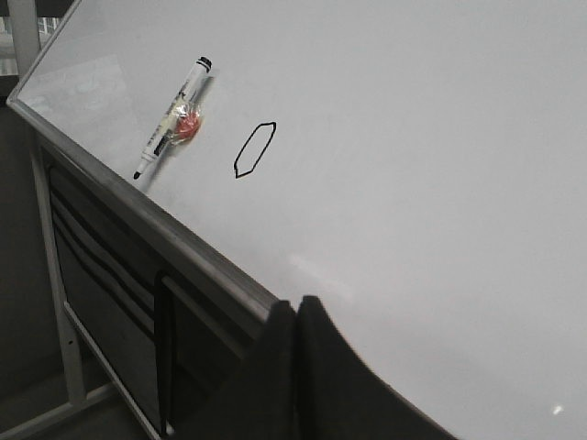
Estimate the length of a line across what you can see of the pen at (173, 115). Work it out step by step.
Physical size ≈ 13.8 cm
Edge pixels: (137, 178), (207, 60)
Size in pixels = √((207 − 137)² + (178 − 60)²) = 137 px
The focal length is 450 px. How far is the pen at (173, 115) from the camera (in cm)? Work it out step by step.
Distance = focal length × physical size ÷ size in pixels = 450 × 13.8 ÷ 137 = 45.3 cm
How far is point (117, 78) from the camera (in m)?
0.571
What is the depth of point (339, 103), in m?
0.358
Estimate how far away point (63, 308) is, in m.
0.996
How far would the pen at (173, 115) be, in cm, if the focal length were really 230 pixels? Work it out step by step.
Distance = focal length × physical size ÷ size in pixels = 230 × 13.8 ÷ 137 = 23.2 cm
